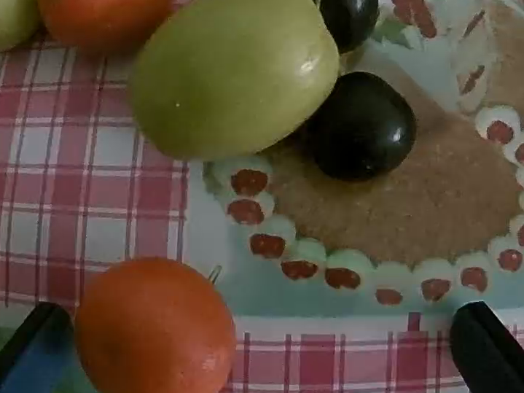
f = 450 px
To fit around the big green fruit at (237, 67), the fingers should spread 0.048 metres.
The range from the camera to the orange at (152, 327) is 0.084 metres.
